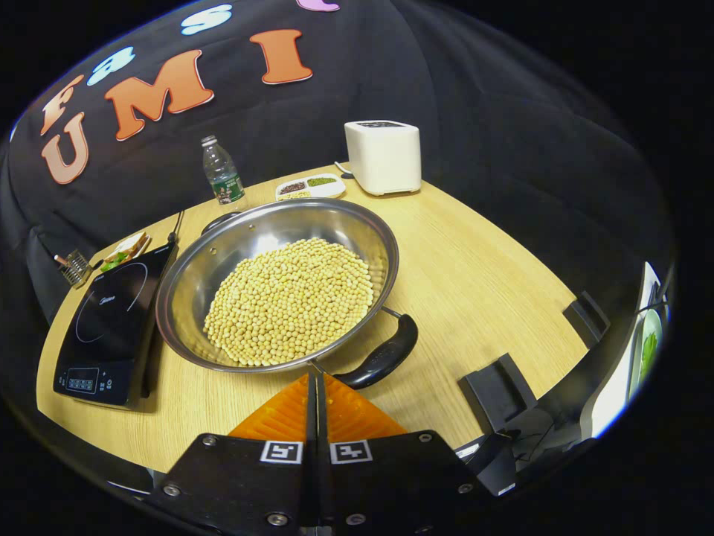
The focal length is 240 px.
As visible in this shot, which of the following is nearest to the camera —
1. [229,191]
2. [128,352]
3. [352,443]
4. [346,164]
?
[352,443]

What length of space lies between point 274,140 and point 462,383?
0.823 metres

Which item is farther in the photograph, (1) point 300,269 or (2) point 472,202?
(2) point 472,202

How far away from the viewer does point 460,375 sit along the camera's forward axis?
18.4 cm

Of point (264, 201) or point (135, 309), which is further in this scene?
point (264, 201)

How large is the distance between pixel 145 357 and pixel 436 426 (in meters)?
0.297

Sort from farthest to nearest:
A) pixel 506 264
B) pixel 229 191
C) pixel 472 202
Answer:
pixel 472 202 → pixel 229 191 → pixel 506 264

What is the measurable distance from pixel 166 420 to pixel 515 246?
0.522 metres

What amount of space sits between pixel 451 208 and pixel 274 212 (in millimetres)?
316

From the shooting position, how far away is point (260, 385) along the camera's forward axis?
7.23 inches

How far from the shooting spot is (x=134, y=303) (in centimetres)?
21.1

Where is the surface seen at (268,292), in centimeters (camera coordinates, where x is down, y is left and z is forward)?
(3.1, 10.0, 25.8)

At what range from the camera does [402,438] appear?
6.6 centimetres

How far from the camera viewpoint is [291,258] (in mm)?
293

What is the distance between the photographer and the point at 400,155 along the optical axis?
15.62 inches

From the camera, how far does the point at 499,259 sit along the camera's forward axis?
0.298 m

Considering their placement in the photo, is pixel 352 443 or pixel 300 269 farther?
pixel 300 269

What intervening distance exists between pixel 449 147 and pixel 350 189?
1.869 ft

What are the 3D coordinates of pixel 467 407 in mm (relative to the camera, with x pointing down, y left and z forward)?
(133, -103, 157)

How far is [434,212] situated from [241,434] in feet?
1.411

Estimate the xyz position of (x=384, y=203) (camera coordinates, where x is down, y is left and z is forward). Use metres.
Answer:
(-0.139, -0.057, 0.443)

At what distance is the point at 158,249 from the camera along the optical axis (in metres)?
0.321

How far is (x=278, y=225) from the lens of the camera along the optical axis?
31.1cm
